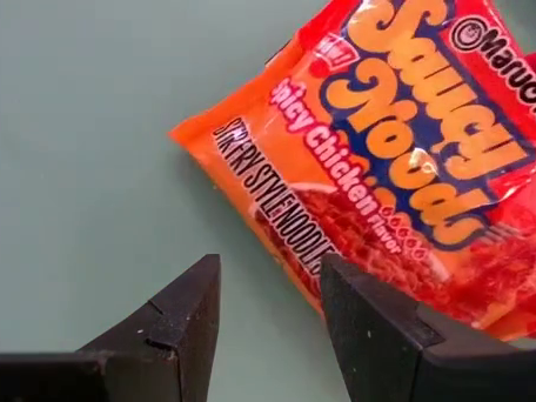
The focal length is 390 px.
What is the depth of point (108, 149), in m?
0.170
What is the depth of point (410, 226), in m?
0.138
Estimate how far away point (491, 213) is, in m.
0.129
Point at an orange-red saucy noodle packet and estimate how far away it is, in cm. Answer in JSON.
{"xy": [384, 153], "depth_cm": 13.7}
